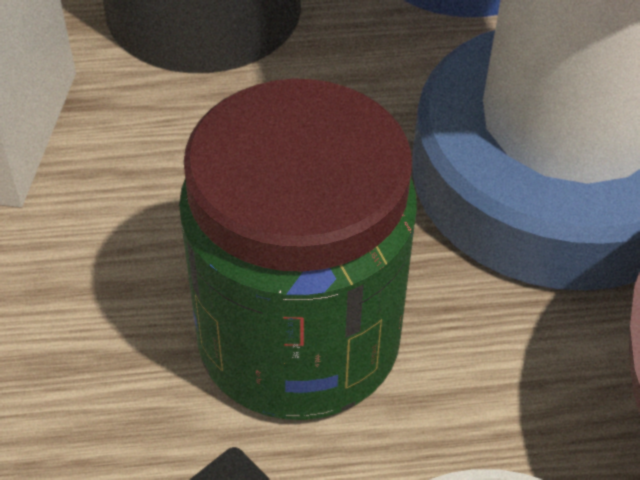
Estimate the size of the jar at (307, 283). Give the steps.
True size ≈ 11.0 cm
Opposite edges: (283, 79), (323, 417)
Apparent size = √((323 - 283)² + (417 - 79)²) = 340 px
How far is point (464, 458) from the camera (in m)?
0.358
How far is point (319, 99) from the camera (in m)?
0.325
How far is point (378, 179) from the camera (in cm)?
30.6
